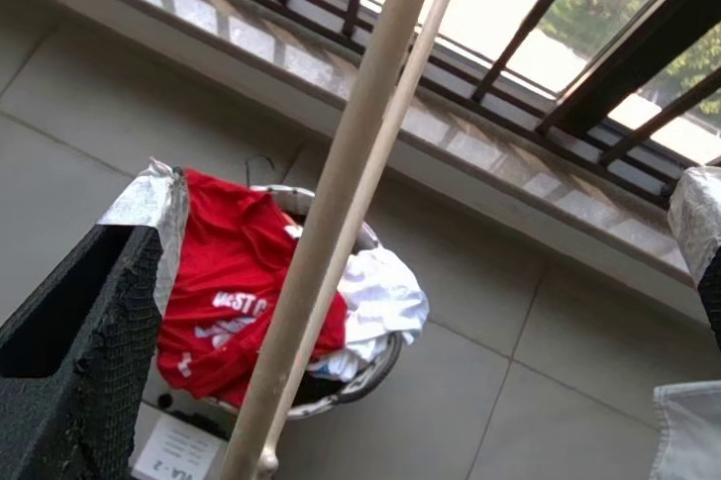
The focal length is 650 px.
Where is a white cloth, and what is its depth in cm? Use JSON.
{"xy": [384, 300], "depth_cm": 99.3}
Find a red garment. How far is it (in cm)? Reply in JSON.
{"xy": [240, 245], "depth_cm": 100.1}
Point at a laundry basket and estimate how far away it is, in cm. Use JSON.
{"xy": [292, 198], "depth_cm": 105.2}
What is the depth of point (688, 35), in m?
0.859
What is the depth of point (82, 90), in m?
1.388
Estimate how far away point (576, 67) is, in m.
1.069
